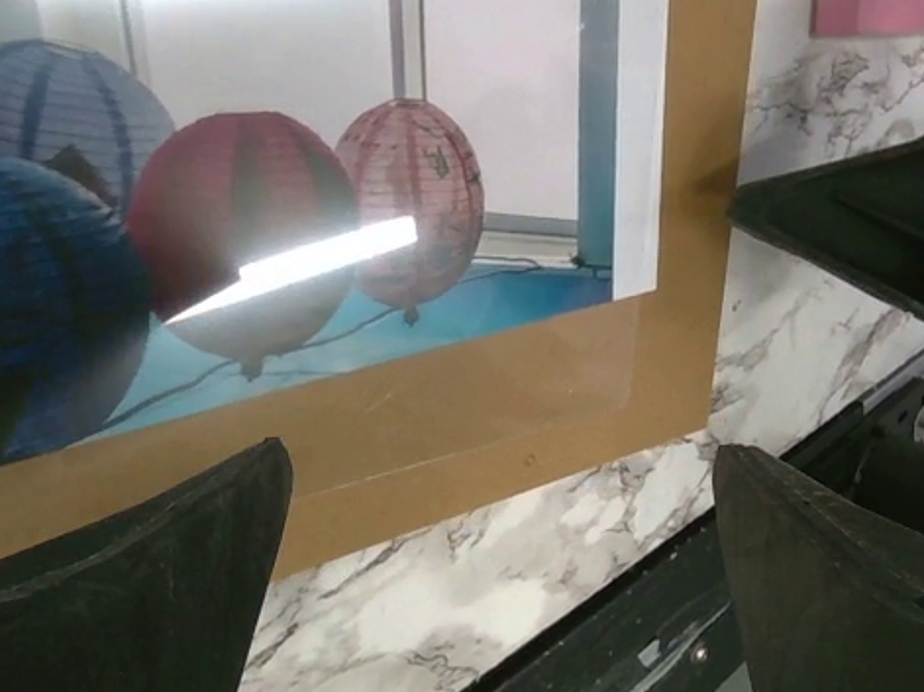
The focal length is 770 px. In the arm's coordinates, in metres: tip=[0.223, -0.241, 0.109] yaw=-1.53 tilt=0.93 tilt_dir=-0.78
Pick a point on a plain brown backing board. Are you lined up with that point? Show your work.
Plain brown backing board: pixel (401, 445)
Going straight down, the gripper lands at: (283, 366)
Offset right in the image ≈ 0.038 m
Offset up in the image ≈ -0.036 m
Image right, in the arm's axes = (cos(yaw), sin(yaw)) = (cos(-1.53), sin(-1.53)) = (0.041, -0.999)
Image up, in the arm's axes = (-sin(yaw), cos(yaw)) = (0.999, 0.041)
Move = offset right × image right + offset up × image up = 0.038 × (0.041, -0.999) + (-0.036) × (0.999, 0.041) = (-0.034, -0.039) m
Goal = tip + move = (0.223, -0.241) + (-0.034, -0.039) = (0.189, -0.280) m
Distance to move = √((-0.034)² + (-0.039)²) = 0.052 m
Lined up (within 0.02 m)? 0.052 ≥ 0.02, so no
